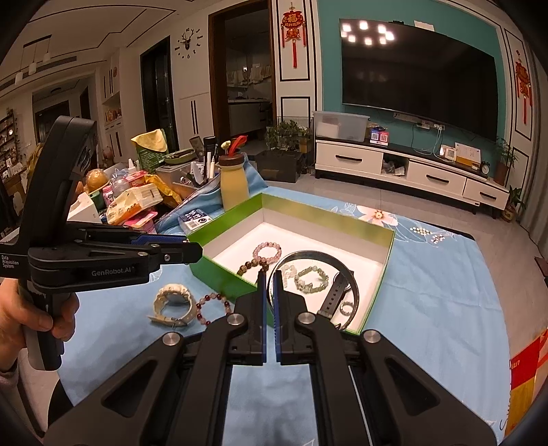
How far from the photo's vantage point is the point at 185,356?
62 mm

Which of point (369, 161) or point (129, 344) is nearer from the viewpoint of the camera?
point (129, 344)

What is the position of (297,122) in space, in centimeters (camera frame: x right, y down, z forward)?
(25.7, -98.1, 189.0)

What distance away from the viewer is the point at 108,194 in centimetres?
57.5

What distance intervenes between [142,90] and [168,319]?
13.555ft

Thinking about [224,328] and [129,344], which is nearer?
[224,328]

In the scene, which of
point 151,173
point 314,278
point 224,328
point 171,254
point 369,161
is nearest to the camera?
point 224,328

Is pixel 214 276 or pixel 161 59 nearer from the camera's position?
pixel 214 276

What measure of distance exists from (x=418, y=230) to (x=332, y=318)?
0.34m

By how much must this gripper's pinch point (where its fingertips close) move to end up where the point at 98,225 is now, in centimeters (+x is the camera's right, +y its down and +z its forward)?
(-15.7, -3.4, 1.4)

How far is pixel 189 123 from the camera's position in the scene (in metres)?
2.63

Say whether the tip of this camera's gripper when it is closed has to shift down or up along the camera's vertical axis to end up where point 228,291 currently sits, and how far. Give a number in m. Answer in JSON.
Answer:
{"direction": "down", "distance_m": 0.055}

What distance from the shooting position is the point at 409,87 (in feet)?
4.22

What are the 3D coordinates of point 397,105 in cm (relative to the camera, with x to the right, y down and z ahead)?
(114.7, -106.1, 143.1)

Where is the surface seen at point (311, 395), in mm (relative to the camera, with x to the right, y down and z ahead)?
(44, 186, 168)

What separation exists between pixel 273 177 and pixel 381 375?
6.311 ft

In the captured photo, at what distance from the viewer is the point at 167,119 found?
3.04m

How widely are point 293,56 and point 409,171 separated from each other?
156.6 cm

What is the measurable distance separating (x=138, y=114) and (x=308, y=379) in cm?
416.3

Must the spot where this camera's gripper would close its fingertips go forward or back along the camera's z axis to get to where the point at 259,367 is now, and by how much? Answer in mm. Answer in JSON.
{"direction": "forward", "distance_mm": 74}

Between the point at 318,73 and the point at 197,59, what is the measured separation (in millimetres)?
1666

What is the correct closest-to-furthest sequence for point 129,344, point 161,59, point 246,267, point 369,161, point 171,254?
point 171,254 < point 129,344 < point 246,267 < point 369,161 < point 161,59

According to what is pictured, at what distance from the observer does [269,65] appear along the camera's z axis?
3.17 m

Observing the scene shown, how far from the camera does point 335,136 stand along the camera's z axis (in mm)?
1656

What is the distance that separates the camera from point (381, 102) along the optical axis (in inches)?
58.76

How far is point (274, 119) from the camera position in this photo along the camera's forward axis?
2093 mm

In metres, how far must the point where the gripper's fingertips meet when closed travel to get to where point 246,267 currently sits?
0.22
